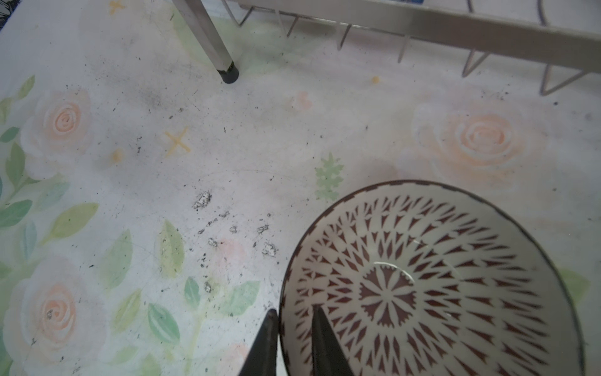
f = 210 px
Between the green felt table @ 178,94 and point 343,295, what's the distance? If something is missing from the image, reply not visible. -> not visible
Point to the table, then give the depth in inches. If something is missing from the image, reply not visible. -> 228,146, 7.2 inches
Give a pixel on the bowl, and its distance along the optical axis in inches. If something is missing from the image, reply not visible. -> 423,286, 4.9 inches
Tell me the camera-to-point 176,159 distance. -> The camera is separated from point 176,159 by 7.4 inches.
